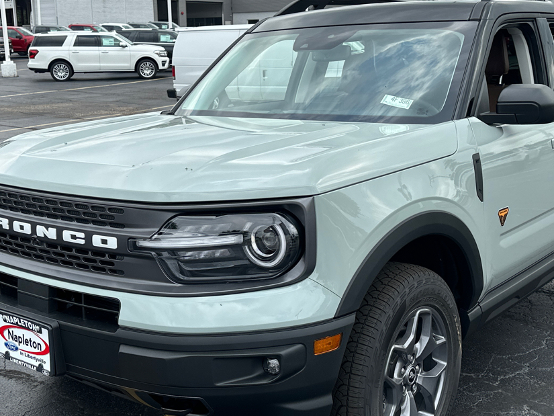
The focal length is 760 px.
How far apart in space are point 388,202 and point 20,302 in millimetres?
1441

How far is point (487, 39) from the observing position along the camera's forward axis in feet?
11.7

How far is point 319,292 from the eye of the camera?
2.51 metres

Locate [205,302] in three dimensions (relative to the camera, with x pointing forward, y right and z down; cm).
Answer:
(247, -23, 31)

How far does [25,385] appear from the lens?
4015 millimetres

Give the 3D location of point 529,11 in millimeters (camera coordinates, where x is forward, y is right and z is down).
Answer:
(4032, 1357, -1058)

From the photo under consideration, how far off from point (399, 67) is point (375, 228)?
1213 mm

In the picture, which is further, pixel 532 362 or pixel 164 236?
pixel 532 362

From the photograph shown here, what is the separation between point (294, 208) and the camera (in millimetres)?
2489

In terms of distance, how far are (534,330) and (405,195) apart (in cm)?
231

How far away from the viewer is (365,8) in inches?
156

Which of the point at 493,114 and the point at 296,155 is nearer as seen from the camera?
the point at 296,155

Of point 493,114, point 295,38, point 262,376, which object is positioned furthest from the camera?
point 295,38

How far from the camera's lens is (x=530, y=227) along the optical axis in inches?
148

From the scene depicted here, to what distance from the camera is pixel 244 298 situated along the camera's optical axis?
247 cm

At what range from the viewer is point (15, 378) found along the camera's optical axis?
13.4 ft

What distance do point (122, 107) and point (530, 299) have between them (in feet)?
51.6

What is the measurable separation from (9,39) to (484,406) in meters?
38.6

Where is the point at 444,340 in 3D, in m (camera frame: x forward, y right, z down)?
(3.17, 0.70, 0.55)

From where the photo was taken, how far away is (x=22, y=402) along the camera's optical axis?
12.5 feet

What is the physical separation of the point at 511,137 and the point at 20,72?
34.4 metres

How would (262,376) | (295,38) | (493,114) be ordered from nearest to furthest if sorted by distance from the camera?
(262,376), (493,114), (295,38)
